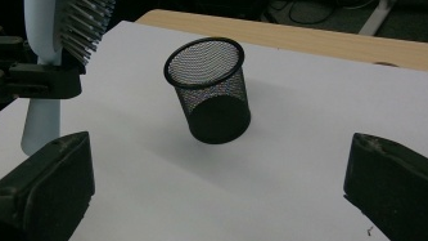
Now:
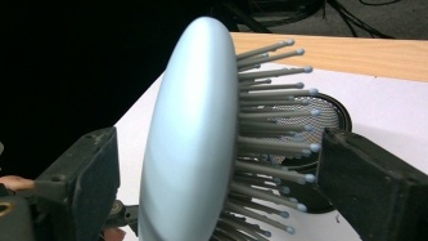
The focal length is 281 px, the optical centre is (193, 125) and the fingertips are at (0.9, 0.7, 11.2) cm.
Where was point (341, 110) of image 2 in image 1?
[241, 52]
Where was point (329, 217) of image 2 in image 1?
[231, 147]
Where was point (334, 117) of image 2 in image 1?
[235, 56]
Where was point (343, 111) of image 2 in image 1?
[242, 53]
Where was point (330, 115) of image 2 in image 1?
[232, 54]
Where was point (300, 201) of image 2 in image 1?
[191, 126]
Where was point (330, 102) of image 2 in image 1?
[233, 44]
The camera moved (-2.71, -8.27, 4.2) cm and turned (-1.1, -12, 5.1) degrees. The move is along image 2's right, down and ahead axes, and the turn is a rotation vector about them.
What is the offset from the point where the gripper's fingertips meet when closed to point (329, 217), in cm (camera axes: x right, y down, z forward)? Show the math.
In image 1: (231, 147)
Lens distortion: small
Corrected for the turn = (231, 147) rotated by (1.1, 12, -5.1) degrees = (295, 136)
Disparity in y = 136 − 217 = -81 px
Pixels from centre = 136 − 125 = 11 px
Depth = (focal length × move down − pixels from centre × move ahead) ÷ disparity = (281 × (-8.27) − 11 × 4.2) ÷ (-81) = (-2323.87 − 46.2) ÷ (-81) = -2370.07 ÷ (-81) = 29.3 cm
Right of the camera ≈ 14.4 cm
Down from the camera ≈ 9.6 cm
From the fingertips = (right, down, depth) − fingertips = (14.4, 9.6, 29.3) − (0.9, 0.7, 11.2) = (13.5, 8.9, 18.1) cm
Would the fingertips close on that exact spot? no
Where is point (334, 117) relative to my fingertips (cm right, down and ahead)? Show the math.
In image 1: (235, 56)
Lens distortion: small
Corrected for the turn = (235, 56) rotated by (1.1, 12, -5.1) degrees = (291, 40)
Disparity in y = 40 − 117 = -77 px
Pixels from centre = 40 − 125 = -85 px
Depth = (focal length × move down − pixels from centre × move ahead) ÷ disparity = (281 × (-8.27) − (-85) × 4.2) ÷ (-77) = (-2323.87 − (-357)) ÷ (-77) = -1966.87 ÷ (-77) = 25.5 cm
Right of the camera = (x − centre x) × depth ÷ focal length = (334 − 193) × 25.5 ÷ 281 = 12.8 cm
Down from the camera = (y − centre y) × depth ÷ focal length = (117 − 125) × 25.5 ÷ 281 = -0.7 cm
From the fingertips = (right, down, depth) − fingertips = (12.8, -0.7, 25.5) − (0.9, 0.7, 11.2) = (11.9, -1.4, 14.3) cm
Would the fingertips close on that exact spot? no
